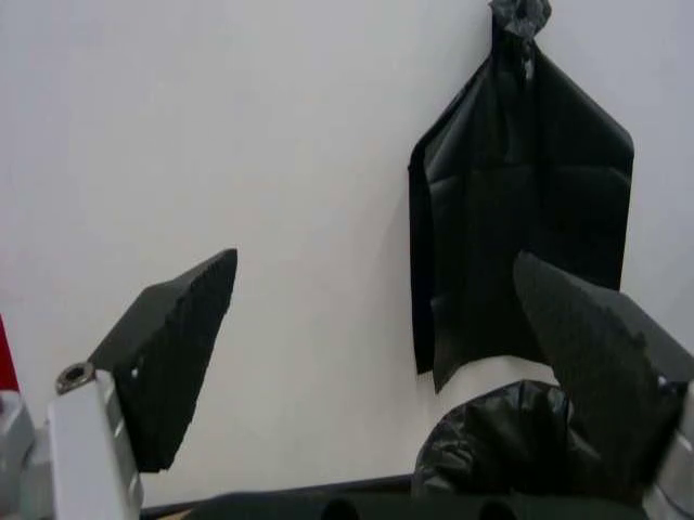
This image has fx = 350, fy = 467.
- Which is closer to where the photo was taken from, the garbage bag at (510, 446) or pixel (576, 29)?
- The garbage bag at (510, 446)
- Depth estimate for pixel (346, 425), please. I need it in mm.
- Approx. 601 mm
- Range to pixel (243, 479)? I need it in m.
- Approx. 0.608 m
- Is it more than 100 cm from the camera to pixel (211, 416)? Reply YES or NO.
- NO
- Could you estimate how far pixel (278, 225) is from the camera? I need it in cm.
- Approx. 52.8 cm
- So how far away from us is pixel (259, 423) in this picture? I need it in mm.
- Approx. 589 mm
